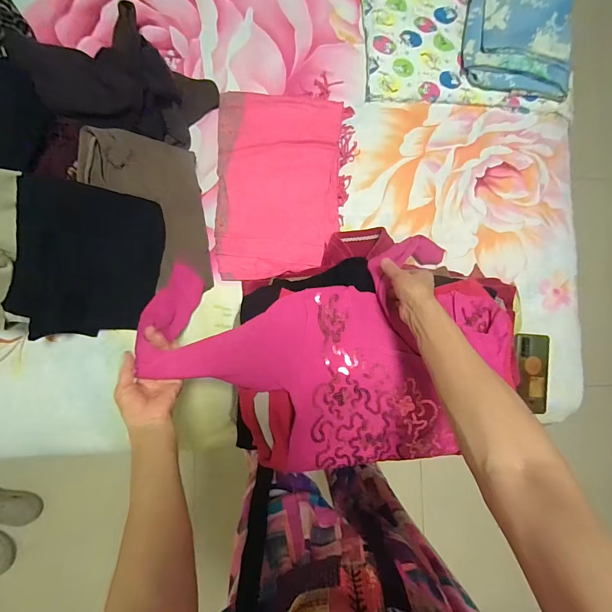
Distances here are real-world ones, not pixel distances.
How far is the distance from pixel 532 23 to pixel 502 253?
1.477ft

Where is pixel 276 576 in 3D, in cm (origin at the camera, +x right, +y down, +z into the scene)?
(-3.7, 34.1, 41.4)

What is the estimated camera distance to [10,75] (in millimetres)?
532

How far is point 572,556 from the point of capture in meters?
0.217

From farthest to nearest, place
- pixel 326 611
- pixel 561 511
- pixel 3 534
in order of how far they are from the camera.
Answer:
pixel 3 534, pixel 326 611, pixel 561 511

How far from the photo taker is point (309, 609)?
13.76 inches

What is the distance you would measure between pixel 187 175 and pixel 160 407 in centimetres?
41.7

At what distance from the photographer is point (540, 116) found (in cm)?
70.7

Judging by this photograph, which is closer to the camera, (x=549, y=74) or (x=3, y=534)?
(x=549, y=74)

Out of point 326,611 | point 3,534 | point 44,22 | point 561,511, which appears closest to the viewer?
point 561,511

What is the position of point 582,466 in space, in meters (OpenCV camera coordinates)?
(1.174, 0.680, 1.399)

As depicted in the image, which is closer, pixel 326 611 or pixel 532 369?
pixel 326 611

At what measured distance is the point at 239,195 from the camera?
634mm

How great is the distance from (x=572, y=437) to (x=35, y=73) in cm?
204.6

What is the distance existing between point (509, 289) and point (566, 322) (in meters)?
0.169

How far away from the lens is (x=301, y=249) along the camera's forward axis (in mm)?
634

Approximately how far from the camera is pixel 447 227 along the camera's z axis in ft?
2.211

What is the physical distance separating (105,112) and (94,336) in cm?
39.6

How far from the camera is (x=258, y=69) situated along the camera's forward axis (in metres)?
0.649

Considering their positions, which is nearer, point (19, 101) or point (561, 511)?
point (561, 511)

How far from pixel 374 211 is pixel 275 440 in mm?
465

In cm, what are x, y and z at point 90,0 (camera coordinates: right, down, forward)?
(-42.1, -59.8, 64.3)

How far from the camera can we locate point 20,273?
1.659 feet
